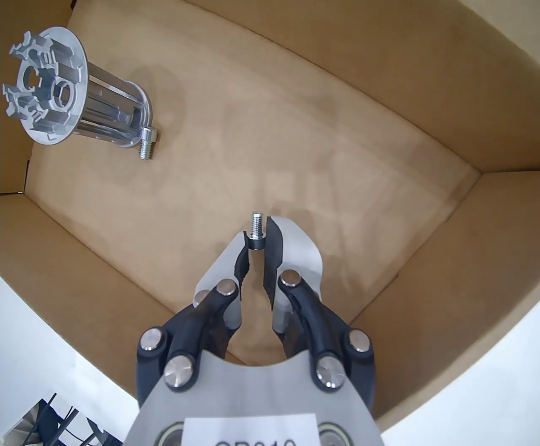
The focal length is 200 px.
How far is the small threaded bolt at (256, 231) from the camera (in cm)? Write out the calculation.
True size ≈ 2.2 cm
Endpoints: (256, 211), (256, 249)
Size in pixels = 249 - 211 = 38 px
Depth = focal length * true size / size in pixels = 200 * 2.2 / 38 = 11.6 cm
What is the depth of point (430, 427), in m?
0.14
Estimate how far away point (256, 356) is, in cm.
15.3
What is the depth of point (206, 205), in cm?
14.0
